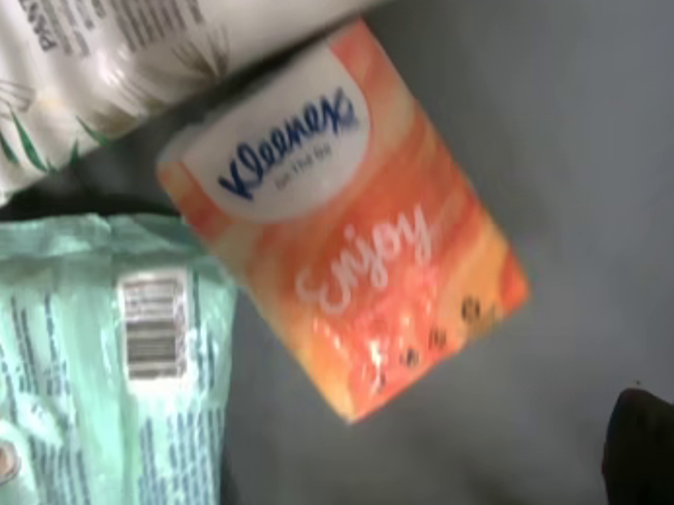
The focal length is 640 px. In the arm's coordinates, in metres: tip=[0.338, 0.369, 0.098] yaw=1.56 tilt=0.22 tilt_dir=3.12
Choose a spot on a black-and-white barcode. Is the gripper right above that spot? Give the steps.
Black-and-white barcode: at (152, 291)
Spot straight below the gripper: (260, 318)
Error right in the picture ≈ -0.025 m
Error up in the picture ≈ 0.001 m
Picture right, in the arm's axes = (cos(yaw), sin(yaw)) = (cos(1.56), sin(1.56)) = (0.011, 1.000)
Picture up, in the arm's axes = (-sin(yaw), cos(yaw)) = (-1.000, 0.011)
Move = error right × picture right + error up × picture up = -0.025 × (0.011, 1.000) + 0.001 × (-1.000, 0.011) = (-0.001, -0.025) m
Goal = tip + move = (0.338, 0.369) + (-0.001, -0.025) = (0.337, 0.344) m
Length of the move = √((-0.001)² + (-0.025)²) = 0.025 m
Lined up (within 0.02 m)? 0.025 ≥ 0.02, so no
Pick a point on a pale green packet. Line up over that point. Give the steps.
Pale green packet: at (71, 309)
Spot straight below the gripper: (260, 318)
Error right in the picture ≈ -0.043 m
Error up in the picture ≈ -0.003 m
Picture right, in the arm's axes = (cos(yaw), sin(yaw)) = (cos(1.56), sin(1.56)) = (0.011, 1.000)
Picture up, in the arm's axes = (-sin(yaw), cos(yaw)) = (-1.000, 0.011)
Move = error right × picture right + error up × picture up = -0.043 × (0.011, 1.000) + (-0.003) × (-1.000, 0.011) = (0.003, -0.043) m
Goal = tip + move = (0.338, 0.369) + (0.003, -0.043) = (0.341, 0.326) m
Length of the move = √(0.003² + (-0.043)²) = 0.043 m
Lined up already (within 0.02 m)? 0.043 ≥ 0.02, so no
